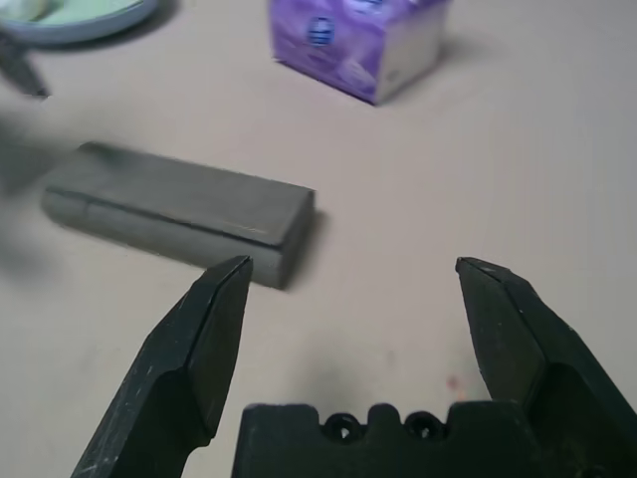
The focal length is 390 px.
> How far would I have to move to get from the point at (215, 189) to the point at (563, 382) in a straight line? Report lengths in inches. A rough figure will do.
7 in
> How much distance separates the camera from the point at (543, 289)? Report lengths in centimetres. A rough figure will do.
21 cm
